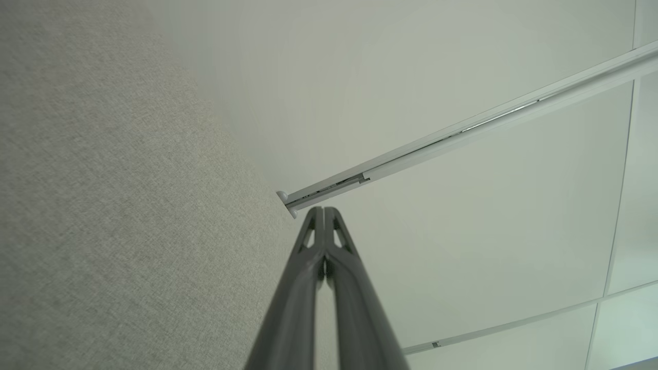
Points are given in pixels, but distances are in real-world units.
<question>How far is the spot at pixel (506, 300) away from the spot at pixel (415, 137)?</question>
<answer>76.6 cm</answer>
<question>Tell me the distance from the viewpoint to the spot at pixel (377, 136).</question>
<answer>68.4 cm</answer>
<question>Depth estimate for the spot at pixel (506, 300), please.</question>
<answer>93.8 cm</answer>
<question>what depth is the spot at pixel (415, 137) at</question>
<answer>68.1 cm</answer>
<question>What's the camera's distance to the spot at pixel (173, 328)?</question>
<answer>16.6 cm</answer>
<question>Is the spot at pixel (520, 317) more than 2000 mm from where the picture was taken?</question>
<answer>No</answer>
